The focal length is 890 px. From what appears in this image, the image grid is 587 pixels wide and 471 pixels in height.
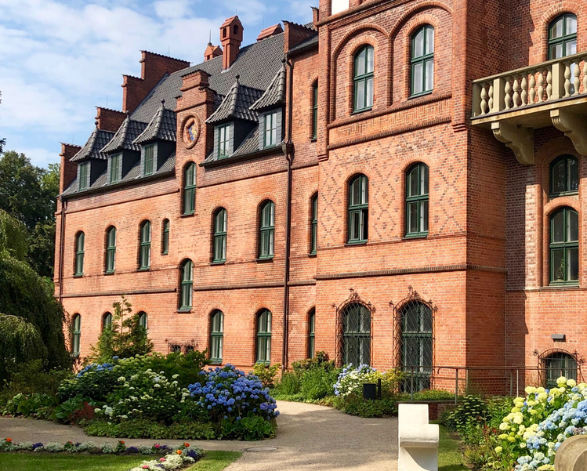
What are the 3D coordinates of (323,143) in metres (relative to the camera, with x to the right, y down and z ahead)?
(0.81, -2.52, 24.22)

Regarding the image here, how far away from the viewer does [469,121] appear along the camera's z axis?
65.3 ft

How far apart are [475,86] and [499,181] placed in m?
2.29

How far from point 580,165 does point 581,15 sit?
3.46 metres

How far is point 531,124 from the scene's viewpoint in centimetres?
1943

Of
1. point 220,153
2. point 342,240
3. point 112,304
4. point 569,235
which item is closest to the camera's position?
point 569,235

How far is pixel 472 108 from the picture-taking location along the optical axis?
20010 mm

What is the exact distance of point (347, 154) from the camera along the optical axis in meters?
23.3

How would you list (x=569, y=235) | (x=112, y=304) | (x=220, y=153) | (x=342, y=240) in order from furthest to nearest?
(x=112, y=304) → (x=220, y=153) → (x=342, y=240) → (x=569, y=235)

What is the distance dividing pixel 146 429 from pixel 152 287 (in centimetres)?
1852

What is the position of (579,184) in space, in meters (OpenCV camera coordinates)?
(6.24, -1.10, 19.04)

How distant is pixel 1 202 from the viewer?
53203 millimetres

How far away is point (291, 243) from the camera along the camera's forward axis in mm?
26933

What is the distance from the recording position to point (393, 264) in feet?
70.9

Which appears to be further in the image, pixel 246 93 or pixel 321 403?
pixel 246 93

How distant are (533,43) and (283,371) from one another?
11967mm

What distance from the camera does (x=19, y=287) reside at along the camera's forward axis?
78.3ft

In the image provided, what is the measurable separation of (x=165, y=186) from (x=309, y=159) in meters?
8.97

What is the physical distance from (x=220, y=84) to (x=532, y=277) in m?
18.0

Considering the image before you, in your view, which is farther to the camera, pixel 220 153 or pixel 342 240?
pixel 220 153

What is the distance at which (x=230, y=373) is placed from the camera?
56.3 ft

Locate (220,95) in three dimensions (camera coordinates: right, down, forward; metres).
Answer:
(-2.69, -5.19, 32.99)

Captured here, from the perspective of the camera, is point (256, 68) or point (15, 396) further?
point (256, 68)
